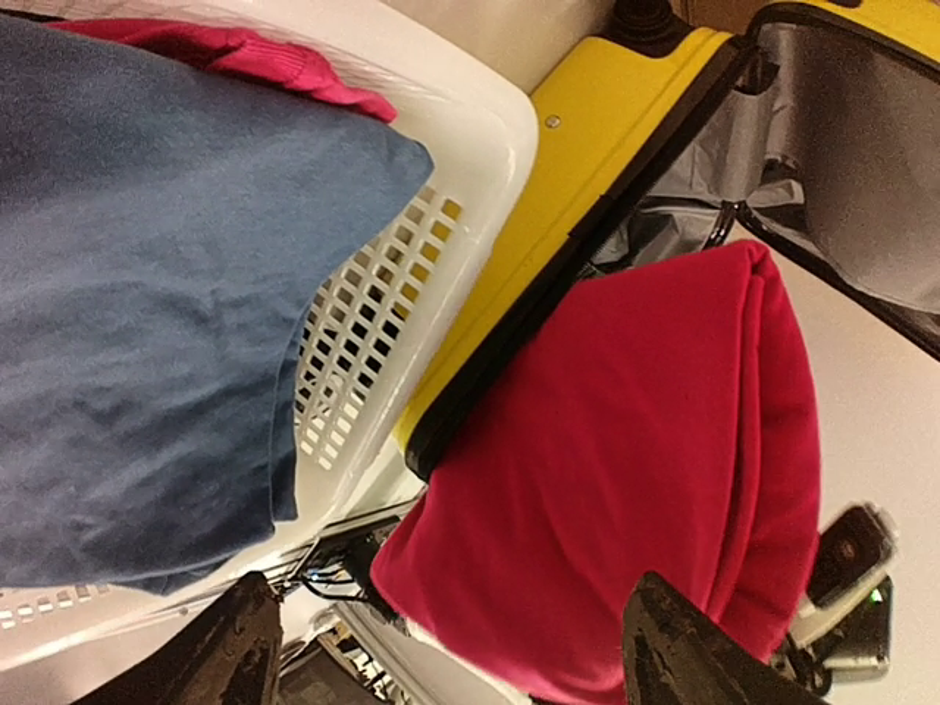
Query: For the longest reach from an image edge to the blue cloth at column 181, row 204, should the arm enter from the right or left edge?
Result: right
Query: Is it false that the blue cloth at column 181, row 204 sits left of the photo's centre?
Result: no
